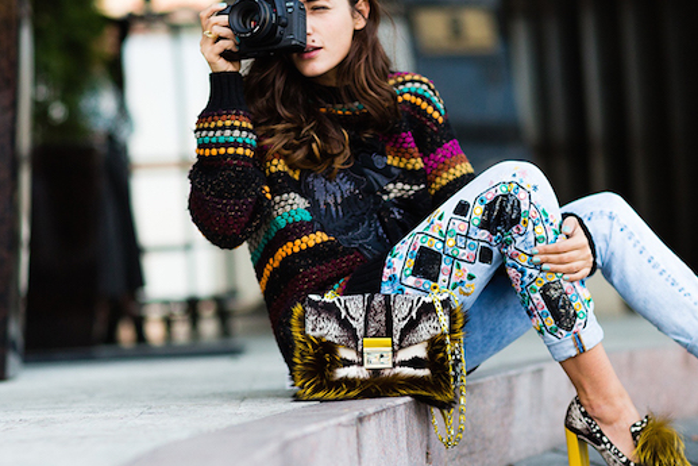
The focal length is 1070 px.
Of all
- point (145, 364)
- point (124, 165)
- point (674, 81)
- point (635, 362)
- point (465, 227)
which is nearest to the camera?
point (465, 227)

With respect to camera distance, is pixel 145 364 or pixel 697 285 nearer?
pixel 697 285

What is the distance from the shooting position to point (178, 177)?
7629mm

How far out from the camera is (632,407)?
7.36 feet

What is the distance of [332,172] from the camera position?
2409mm

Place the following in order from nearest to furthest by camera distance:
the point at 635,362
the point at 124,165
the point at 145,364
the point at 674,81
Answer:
the point at 635,362 → the point at 145,364 → the point at 124,165 → the point at 674,81

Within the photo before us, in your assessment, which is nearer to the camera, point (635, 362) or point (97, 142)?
point (635, 362)

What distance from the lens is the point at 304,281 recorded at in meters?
2.28

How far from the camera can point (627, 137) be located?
34.2 ft

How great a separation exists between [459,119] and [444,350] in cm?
617

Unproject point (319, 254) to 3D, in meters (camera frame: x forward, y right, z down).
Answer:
(2.30, -0.06, 0.05)

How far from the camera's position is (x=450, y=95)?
813cm

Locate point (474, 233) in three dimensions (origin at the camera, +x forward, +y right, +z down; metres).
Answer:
(2.21, 0.26, 0.00)

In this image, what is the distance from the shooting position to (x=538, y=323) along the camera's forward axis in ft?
7.09

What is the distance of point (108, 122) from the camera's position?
6612mm

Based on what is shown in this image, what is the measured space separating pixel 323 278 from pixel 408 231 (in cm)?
29

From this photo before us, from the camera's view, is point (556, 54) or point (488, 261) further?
point (556, 54)

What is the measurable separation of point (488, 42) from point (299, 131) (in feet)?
20.7

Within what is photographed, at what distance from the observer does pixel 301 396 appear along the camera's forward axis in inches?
84.7

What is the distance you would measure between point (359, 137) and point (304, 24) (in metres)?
0.30

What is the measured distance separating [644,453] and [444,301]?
539 millimetres

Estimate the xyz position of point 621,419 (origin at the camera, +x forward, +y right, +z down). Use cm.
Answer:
(221, 57, 39)

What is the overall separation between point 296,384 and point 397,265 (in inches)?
13.0
